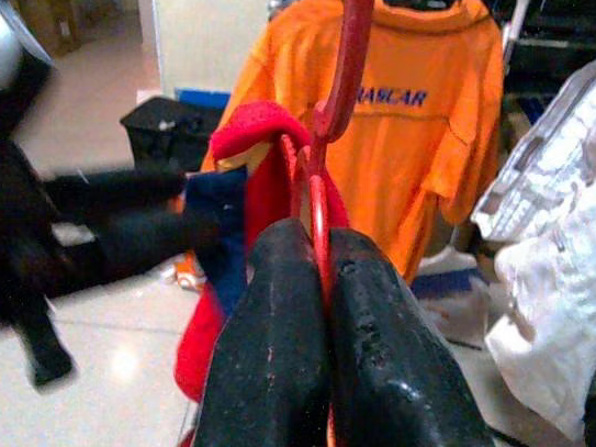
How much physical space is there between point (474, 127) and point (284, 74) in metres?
0.309

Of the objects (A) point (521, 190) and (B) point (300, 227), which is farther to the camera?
(A) point (521, 190)

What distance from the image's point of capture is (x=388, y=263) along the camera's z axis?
7.9 cm

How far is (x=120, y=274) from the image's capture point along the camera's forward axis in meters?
0.185

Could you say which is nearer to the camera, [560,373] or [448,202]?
[560,373]

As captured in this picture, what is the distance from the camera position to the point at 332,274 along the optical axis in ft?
0.255

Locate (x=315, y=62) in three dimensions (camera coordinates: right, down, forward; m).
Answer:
(0.024, -0.219, 0.597)

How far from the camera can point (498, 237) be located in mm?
610

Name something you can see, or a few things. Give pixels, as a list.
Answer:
- thin red plastic hanger (341, 77)

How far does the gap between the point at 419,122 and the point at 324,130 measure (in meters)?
0.642

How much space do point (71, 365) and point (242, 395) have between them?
0.481 feet

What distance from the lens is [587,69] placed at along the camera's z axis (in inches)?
22.19

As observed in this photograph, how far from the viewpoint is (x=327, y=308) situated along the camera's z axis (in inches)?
2.91

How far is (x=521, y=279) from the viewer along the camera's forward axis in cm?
54.2

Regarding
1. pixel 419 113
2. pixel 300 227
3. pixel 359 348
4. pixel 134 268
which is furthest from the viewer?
pixel 419 113

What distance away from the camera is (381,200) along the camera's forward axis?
73.9 cm

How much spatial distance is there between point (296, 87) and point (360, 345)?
1.893 ft

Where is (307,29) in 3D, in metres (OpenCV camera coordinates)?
(0.013, -0.253, 0.570)
